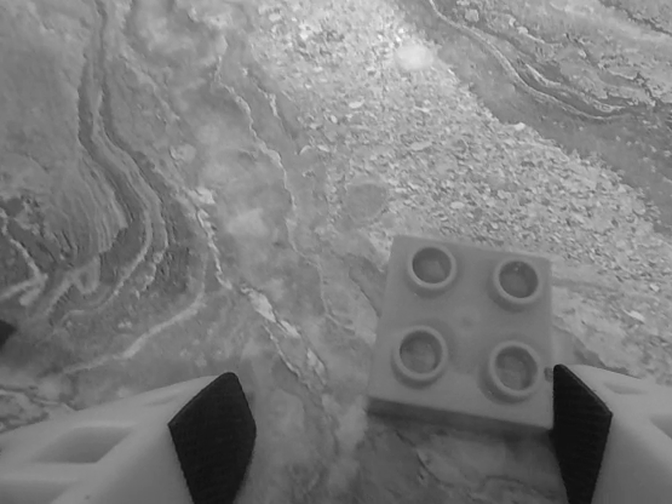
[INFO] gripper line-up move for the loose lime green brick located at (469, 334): 14 mm to the right, 16 mm up
